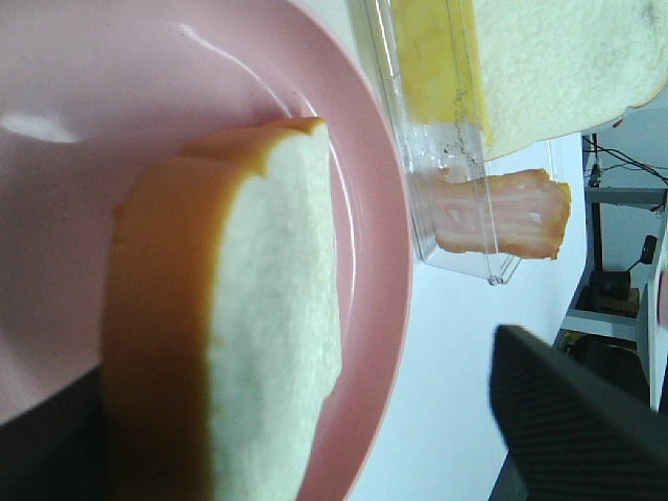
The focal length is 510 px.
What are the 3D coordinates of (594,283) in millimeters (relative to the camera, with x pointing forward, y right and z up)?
(3638, 1839, -391)

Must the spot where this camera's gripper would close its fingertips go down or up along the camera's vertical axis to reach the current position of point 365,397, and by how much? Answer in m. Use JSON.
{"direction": "down", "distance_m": 0.044}

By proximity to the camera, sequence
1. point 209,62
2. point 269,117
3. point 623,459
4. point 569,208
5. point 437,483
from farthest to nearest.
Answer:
point 437,483
point 569,208
point 269,117
point 209,62
point 623,459

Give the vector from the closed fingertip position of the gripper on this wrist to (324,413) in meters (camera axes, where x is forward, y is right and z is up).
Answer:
(0.106, -0.003, -0.050)

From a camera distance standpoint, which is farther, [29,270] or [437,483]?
[437,483]

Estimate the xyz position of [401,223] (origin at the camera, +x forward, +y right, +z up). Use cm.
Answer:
(23.4, 3.2, 0.2)

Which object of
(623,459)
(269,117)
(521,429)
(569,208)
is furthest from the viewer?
(569,208)

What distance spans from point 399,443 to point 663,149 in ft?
11.27

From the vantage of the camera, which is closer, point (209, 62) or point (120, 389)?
point (120, 389)

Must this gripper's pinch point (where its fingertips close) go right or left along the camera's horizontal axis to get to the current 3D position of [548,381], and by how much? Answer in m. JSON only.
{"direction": "right", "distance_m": 0.039}

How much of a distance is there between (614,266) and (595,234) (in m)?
0.26

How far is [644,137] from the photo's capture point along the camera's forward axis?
10.326ft

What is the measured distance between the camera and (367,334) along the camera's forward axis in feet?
0.78

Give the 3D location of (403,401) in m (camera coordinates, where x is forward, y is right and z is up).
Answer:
(0.314, 0.044, -0.105)

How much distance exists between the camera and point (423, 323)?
0.33 m

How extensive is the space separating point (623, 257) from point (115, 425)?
4.17 meters

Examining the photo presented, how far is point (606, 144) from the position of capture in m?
3.29

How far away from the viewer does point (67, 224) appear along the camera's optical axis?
5.73 inches

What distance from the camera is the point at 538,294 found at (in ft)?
1.72

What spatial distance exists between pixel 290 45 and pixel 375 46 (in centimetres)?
9.0

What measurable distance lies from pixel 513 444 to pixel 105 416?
3.18 inches

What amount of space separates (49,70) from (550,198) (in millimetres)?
208

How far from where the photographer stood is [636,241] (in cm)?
359.6

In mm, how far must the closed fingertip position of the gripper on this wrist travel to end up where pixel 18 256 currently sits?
87

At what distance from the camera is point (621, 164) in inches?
127.36

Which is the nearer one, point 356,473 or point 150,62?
point 150,62

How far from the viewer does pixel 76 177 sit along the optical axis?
146 millimetres
